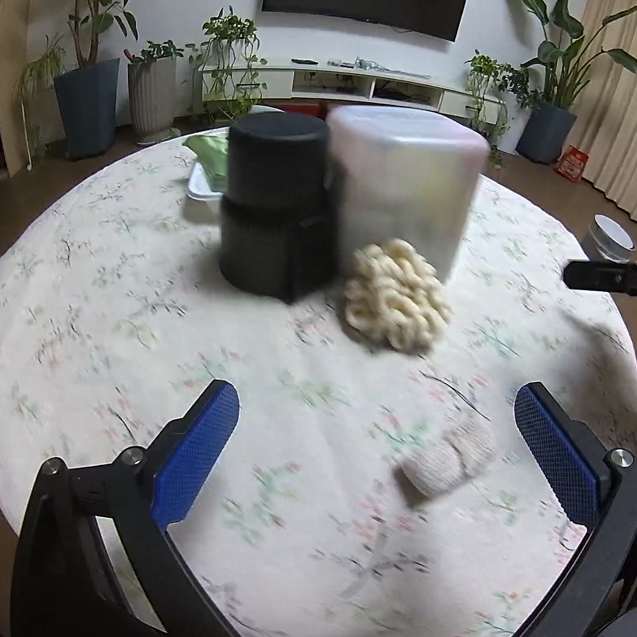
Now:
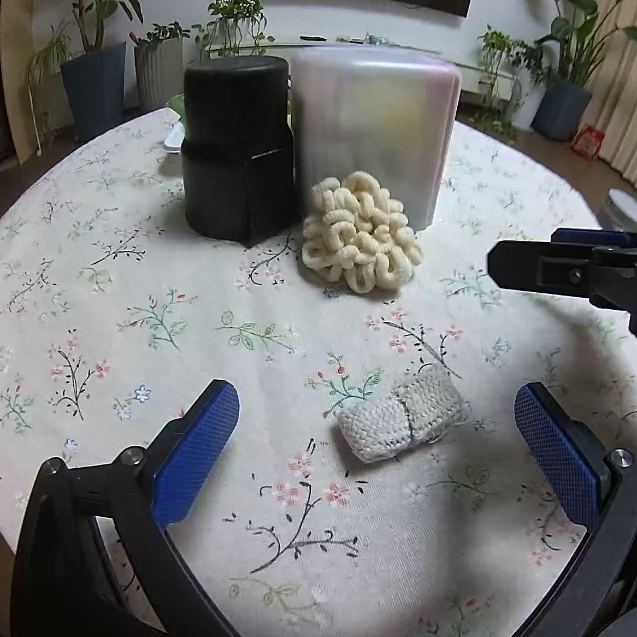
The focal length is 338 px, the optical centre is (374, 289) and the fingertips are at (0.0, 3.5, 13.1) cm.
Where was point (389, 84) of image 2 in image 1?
[427, 159]
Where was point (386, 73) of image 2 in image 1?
[424, 148]
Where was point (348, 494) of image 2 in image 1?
[413, 523]
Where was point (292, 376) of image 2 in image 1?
[353, 429]
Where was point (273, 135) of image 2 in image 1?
[315, 200]
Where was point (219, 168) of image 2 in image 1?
[262, 229]
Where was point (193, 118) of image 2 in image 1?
[237, 180]
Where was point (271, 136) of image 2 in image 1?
[313, 201]
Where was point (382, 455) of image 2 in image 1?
[442, 489]
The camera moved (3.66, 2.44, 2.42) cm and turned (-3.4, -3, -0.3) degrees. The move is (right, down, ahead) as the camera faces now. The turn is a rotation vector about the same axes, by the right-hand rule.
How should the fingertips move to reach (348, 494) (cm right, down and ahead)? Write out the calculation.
Same point in image 1: (413, 523)
Lens distortion: too large to triangulate
Depth ≈ 12.1 cm
Right of the camera ≈ -1.1 cm
Down from the camera ≈ 8.5 cm
Offset = (right, down, depth) - fingertips = (-1.1, 8.5, 12.1) - (0.0, 3.5, 13.1) = (-1.1, 5.0, -1.0) cm
Is that point where the fingertips would close? no
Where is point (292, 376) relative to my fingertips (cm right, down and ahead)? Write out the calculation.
Same point in image 1: (353, 429)
Lens distortion: small
Without the rotation = (353, 429) rotated by (3.4, 3, 0.3) degrees = (370, 406)
Parallax in x = 370 - 292 = 78 px
Pixels from centre = 370 - 374 = -4 px
Depth = (focal length × move right - pixels from centre × move ahead) / parallax = (338 × 3.66 - (-4) × 2.42) / 78 = (1237.08 - (-9.68)) / 78 = 1246.76 / 78 = 16.0 cm
Right of the camera ≈ -4.0 cm
Down from the camera ≈ 4.3 cm
Offset = (right, down, depth) - fingertips = (-4.0, 4.3, 16.0) - (0.0, 3.5, 13.1) = (-4.0, 0.8, 2.9) cm
Is that point where the fingertips would close? no
